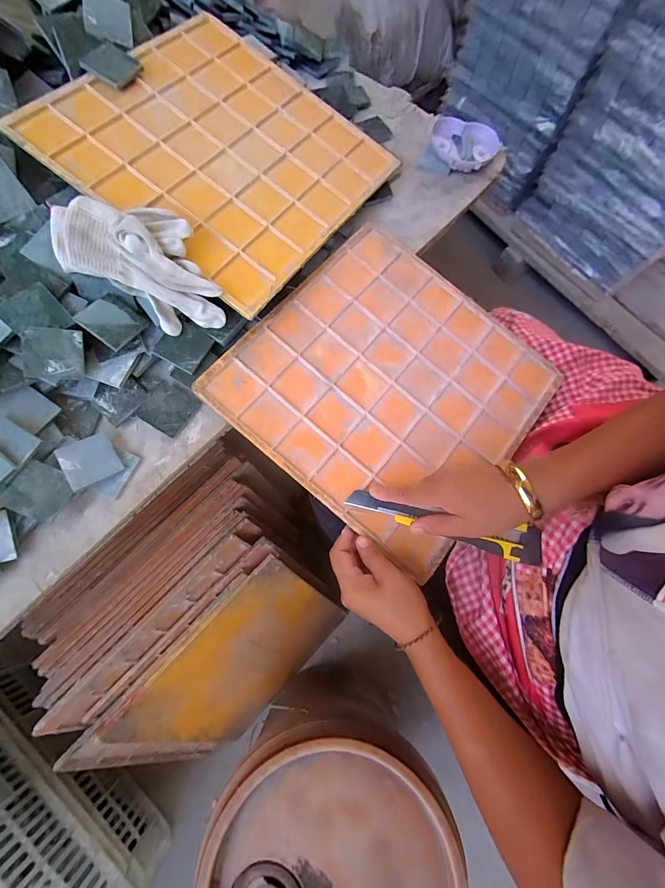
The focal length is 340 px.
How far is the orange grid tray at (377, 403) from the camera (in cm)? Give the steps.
Edge pixels: (215, 363), (445, 553)
Real size ~ 35.5 cm
Size in pixels = sqrt((445 - 215)**2 + (553 - 363)**2) = 298 px
Depth = focal length * real size / size in pixels = 340 * 35.5 / 298 = 40.5 cm
